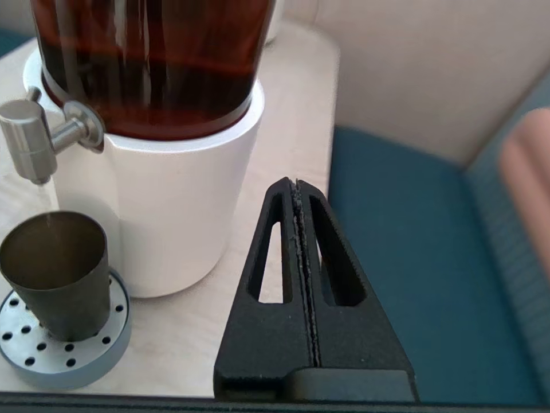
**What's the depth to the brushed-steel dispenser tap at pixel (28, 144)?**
228 mm

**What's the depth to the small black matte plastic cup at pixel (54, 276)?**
326 mm

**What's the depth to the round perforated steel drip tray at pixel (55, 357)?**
330 mm

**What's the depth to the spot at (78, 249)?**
327 mm

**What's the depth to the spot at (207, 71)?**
265 mm

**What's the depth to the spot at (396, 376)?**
64 mm

